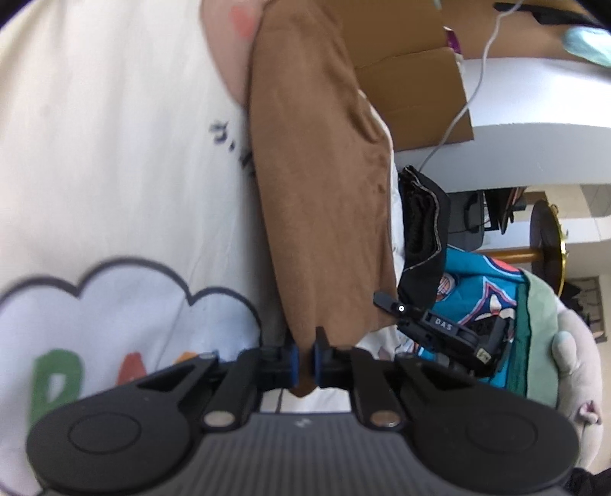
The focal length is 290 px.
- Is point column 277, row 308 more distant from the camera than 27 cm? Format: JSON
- {"estimate": false}
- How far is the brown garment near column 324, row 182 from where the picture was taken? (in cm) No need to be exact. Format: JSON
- {"estimate_cm": 21}
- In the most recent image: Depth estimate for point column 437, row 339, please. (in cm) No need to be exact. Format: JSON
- {"estimate_cm": 31}
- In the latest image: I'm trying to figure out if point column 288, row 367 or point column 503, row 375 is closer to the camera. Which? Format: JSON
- {"estimate": "point column 288, row 367"}
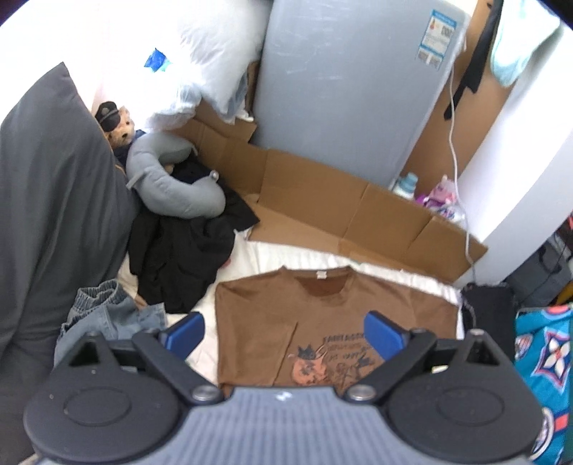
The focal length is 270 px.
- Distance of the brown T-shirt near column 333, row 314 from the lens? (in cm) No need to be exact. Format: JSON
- {"estimate_cm": 62}
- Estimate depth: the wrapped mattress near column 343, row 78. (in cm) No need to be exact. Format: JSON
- {"estimate_cm": 50}
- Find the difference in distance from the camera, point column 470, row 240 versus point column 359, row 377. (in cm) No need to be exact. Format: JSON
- {"estimate_cm": 10}
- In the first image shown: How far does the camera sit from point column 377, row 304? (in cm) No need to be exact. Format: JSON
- {"estimate_cm": 31}
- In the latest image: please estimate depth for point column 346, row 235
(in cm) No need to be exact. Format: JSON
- {"estimate_cm": 81}
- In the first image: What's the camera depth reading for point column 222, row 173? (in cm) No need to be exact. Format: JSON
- {"estimate_cm": 14}
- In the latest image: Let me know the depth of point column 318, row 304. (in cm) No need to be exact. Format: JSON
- {"estimate_cm": 63}
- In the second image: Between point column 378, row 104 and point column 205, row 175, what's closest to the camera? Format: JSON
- {"estimate": "point column 378, row 104"}
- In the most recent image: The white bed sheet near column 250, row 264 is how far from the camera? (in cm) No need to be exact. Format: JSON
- {"estimate_cm": 65}
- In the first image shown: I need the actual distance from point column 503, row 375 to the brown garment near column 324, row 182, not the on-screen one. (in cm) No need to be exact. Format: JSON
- {"estimate_cm": 65}
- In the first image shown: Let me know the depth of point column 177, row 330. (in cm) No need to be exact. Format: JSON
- {"estimate_cm": 11}
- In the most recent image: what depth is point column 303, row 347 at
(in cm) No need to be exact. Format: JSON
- {"estimate_cm": 56}
